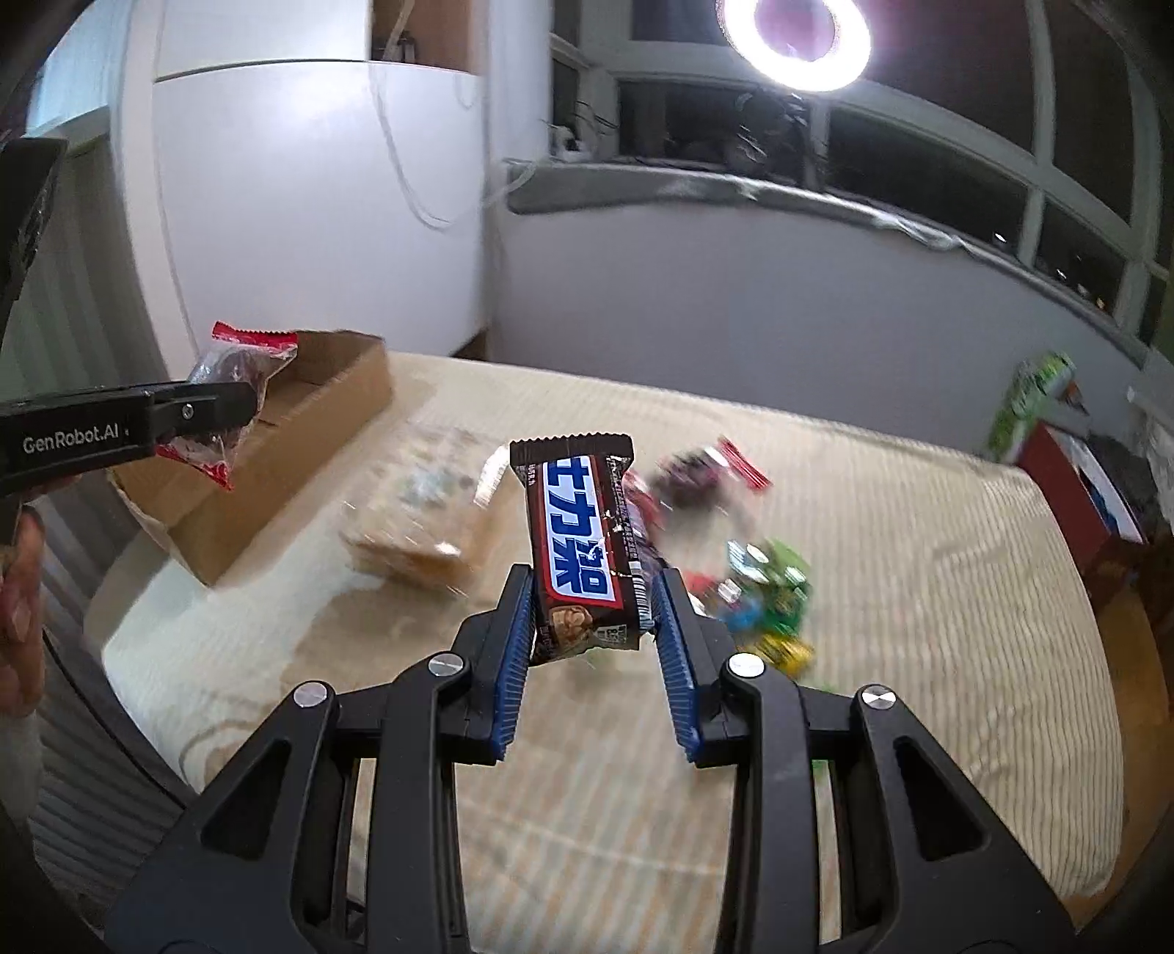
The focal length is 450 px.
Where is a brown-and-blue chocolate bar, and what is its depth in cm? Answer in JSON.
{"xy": [588, 584], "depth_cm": 10.7}
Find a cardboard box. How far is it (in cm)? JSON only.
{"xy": [336, 385], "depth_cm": 30.3}
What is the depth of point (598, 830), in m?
0.140
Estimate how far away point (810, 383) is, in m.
0.770
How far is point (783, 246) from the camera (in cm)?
63.6
